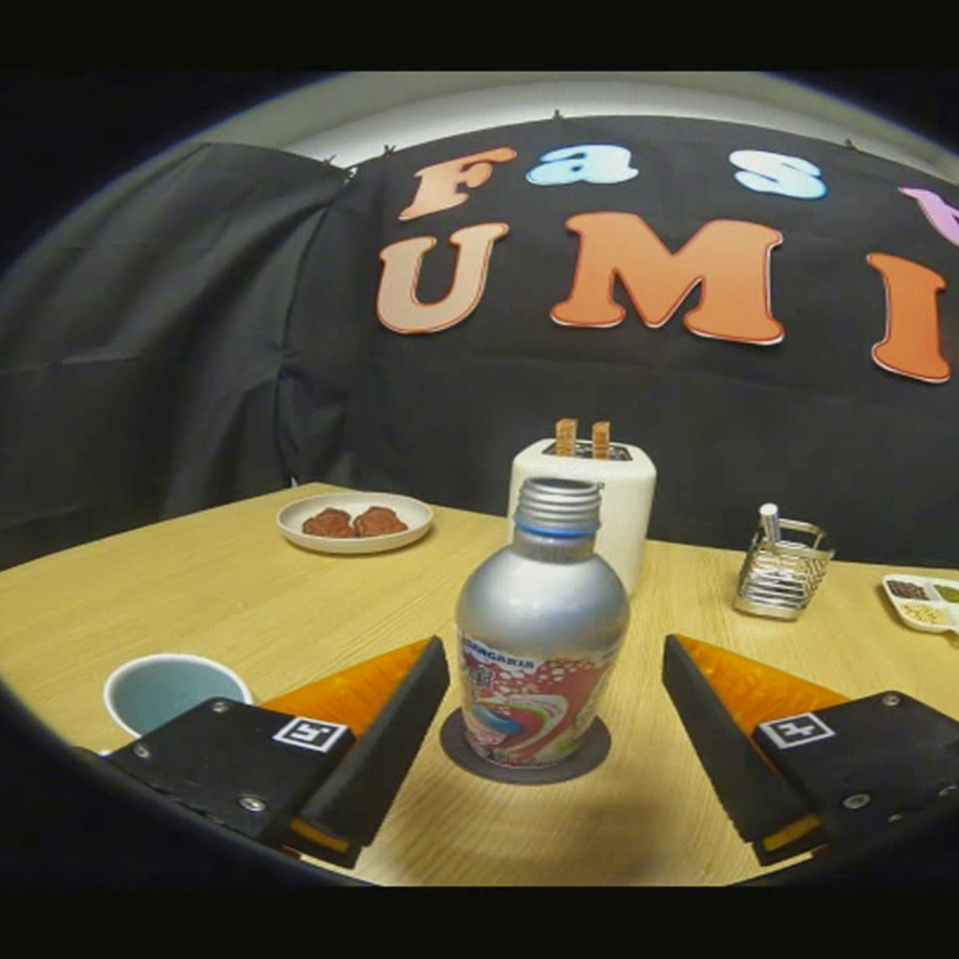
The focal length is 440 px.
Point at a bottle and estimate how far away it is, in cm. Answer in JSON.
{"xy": [540, 614], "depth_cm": 15.0}
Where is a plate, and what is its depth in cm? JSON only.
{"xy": [338, 501], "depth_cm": 56.4}
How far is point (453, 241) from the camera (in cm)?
68.4
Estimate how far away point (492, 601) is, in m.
0.156
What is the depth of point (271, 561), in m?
0.391
